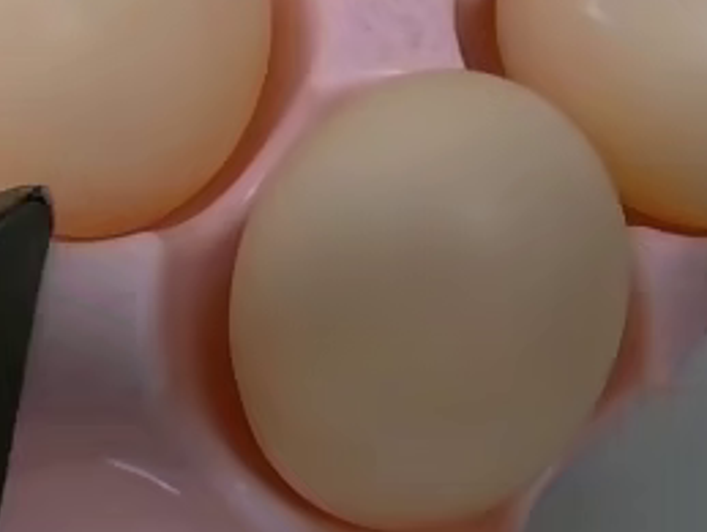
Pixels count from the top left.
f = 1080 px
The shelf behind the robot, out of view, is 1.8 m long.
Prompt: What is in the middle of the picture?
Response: It is a pale brown egg.

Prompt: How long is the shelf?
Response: 1.8 m

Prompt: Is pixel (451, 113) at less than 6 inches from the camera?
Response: Yes.

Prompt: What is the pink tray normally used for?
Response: holding eggs

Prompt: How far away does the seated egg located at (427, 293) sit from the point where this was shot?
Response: ~3.6 inches.

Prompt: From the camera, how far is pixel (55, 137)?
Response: ~4.0 inches.

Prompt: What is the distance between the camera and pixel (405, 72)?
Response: ~4.4 inches.

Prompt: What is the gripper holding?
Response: nothing

